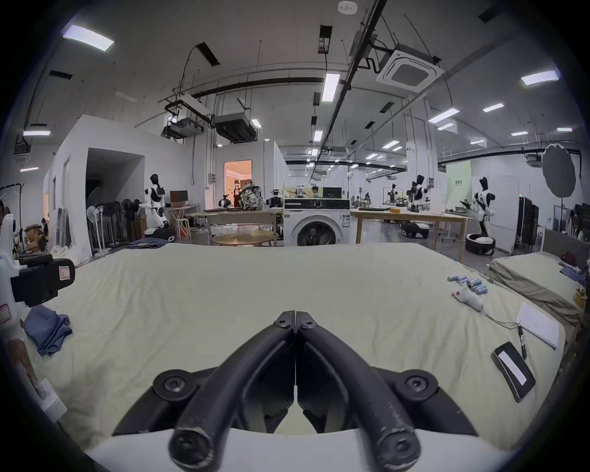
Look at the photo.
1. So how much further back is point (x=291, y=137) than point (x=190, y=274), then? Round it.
Approximately 292 in.
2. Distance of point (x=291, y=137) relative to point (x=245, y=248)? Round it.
Approximately 341 in.
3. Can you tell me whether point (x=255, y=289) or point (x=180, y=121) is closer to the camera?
Point (x=255, y=289).
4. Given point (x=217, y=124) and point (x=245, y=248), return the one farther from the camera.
Point (x=217, y=124).
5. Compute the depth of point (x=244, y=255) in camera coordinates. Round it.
Approximately 34 in.
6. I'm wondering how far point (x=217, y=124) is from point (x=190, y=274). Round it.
Approximately 223 in.
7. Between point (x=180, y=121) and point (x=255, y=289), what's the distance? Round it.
Approximately 241 in.
